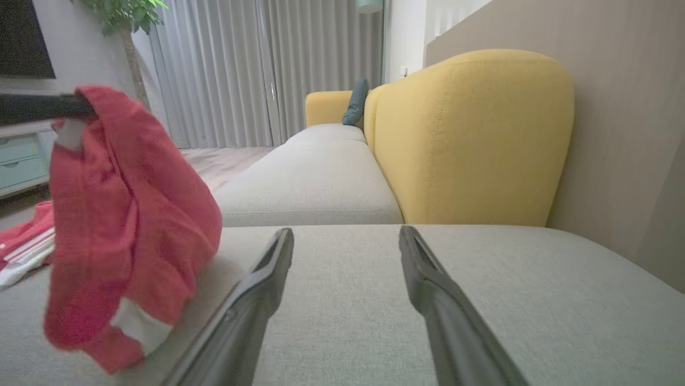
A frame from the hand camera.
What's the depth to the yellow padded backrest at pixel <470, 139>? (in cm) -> approximately 52.1 cm
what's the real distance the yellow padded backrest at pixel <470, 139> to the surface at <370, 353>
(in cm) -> approximately 46.1 cm
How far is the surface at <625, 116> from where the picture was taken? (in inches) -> approximately 17.0 in
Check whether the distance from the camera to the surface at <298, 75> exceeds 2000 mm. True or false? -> true
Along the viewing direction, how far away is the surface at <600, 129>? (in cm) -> approximately 48.4 cm
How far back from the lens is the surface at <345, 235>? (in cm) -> approximately 43.7 cm
